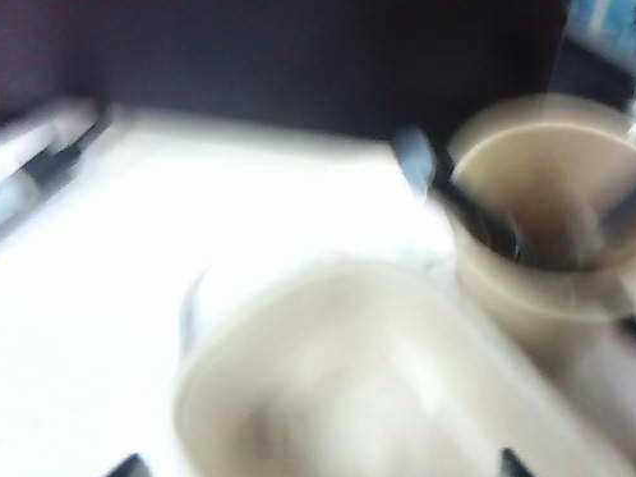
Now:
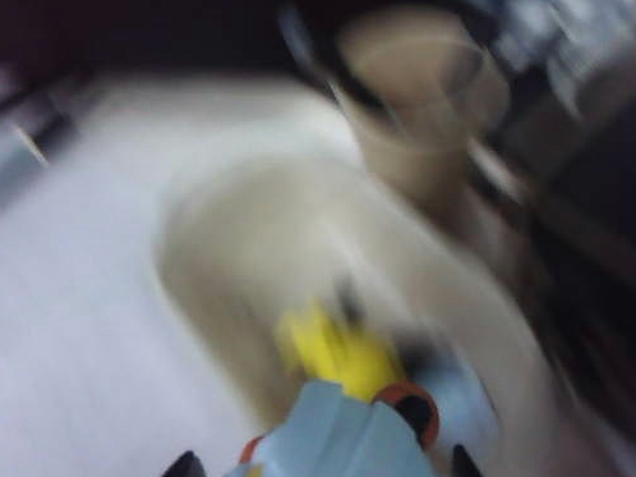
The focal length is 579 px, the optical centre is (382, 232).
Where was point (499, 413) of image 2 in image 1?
out of view
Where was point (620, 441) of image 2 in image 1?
out of view
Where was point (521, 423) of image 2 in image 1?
out of view
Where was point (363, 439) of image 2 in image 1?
out of view
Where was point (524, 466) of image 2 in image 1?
out of view
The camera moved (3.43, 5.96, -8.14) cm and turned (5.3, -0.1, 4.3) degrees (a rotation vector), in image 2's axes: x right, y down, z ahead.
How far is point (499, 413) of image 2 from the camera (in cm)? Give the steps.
Same point in image 1: out of view, so can't triangulate
Depth ≈ 24.5 cm
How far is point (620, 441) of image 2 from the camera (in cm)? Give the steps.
Same point in image 1: out of view, so can't triangulate
Depth ≈ 24.6 cm
